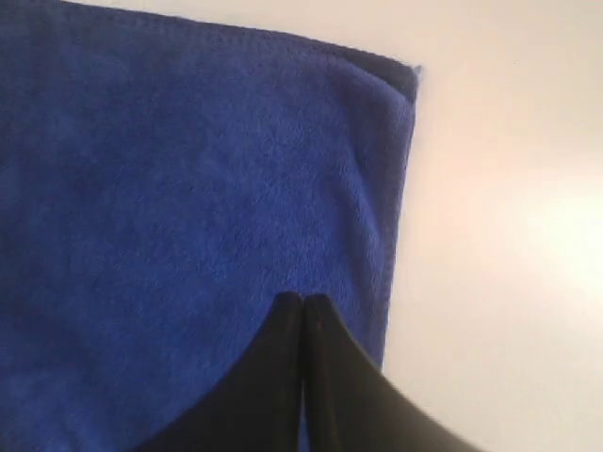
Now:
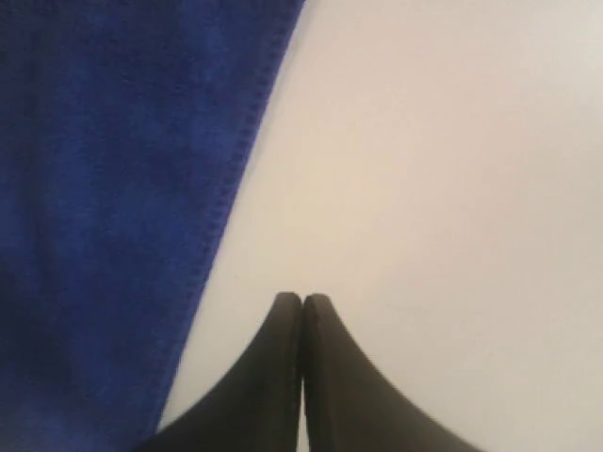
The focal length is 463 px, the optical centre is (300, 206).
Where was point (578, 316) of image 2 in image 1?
out of view
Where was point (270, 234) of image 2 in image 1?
out of view
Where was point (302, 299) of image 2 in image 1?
on the gripper
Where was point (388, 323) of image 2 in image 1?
out of view
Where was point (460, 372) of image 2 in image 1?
out of view
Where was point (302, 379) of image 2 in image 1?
on the gripper
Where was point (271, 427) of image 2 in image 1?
on the gripper
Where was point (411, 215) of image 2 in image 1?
out of view
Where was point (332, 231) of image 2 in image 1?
out of view
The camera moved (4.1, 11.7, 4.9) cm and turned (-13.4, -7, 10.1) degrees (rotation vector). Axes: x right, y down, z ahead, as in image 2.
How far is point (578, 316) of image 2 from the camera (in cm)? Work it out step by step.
Match in image 1: out of view, so can't triangulate
Depth by eye ≈ 20.7 cm
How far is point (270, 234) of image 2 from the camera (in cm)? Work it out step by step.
Match in image 1: out of view, so can't triangulate
Depth by eye ≈ 18.9 cm
